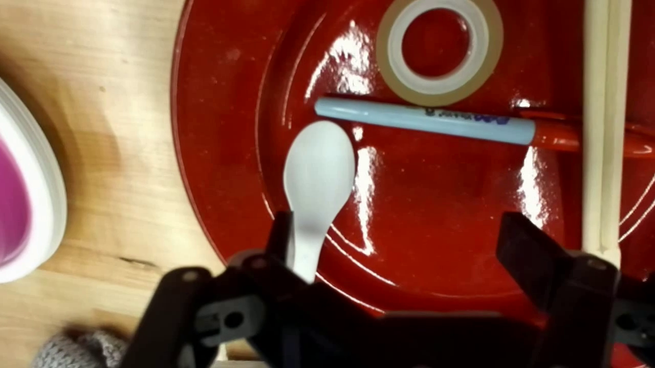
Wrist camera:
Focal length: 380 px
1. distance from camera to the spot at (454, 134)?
Looks like 15.9 centimeters.
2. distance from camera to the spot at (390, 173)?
Looks like 17.8 centimeters.
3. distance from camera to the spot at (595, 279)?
Looks like 10.6 centimeters.
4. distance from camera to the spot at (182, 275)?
Looks like 10.4 centimeters.
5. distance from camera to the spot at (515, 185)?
Looks like 17.0 centimeters.
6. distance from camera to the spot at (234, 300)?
Looks like 10.9 centimeters.
